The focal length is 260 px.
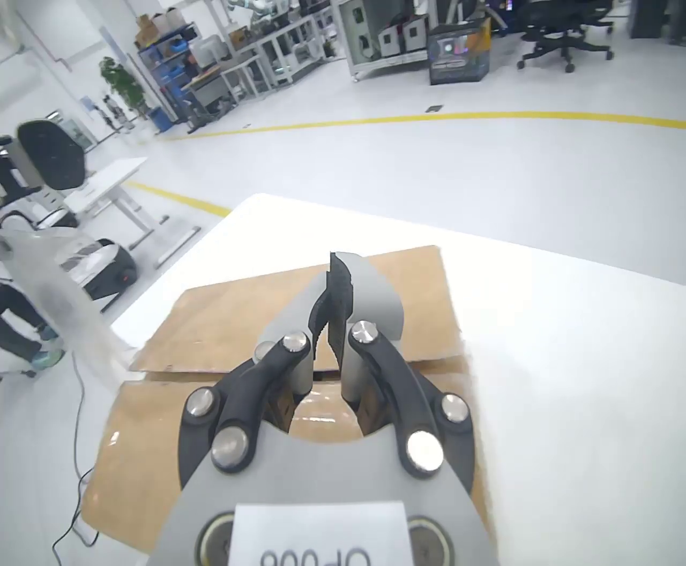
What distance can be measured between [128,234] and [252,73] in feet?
12.157

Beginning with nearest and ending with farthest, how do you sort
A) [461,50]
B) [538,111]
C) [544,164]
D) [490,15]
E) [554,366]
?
[554,366] → [544,164] → [538,111] → [461,50] → [490,15]

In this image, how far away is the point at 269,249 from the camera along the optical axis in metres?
0.609

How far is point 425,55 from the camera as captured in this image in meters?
2.480

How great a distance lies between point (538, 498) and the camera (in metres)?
0.213

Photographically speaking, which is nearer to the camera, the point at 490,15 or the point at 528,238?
the point at 528,238

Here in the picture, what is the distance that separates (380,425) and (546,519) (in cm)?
28.5

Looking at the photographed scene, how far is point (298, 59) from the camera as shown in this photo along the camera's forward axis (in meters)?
4.342

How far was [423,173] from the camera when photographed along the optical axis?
1.576 m

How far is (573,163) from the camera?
119.7cm

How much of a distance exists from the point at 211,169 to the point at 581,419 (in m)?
3.461

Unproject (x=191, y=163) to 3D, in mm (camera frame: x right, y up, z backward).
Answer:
(-1854, 1512, -3417)

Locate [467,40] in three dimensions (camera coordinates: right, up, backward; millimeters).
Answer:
(1163, 1953, -1947)

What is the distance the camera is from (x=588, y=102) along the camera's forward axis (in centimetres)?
142.5

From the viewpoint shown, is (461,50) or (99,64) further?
(99,64)

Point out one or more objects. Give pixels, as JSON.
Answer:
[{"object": "box", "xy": [241, 311]}, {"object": "blurred translucent strip", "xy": [59, 289]}]

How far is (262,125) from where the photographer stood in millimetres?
3362

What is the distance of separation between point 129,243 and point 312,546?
3075 millimetres
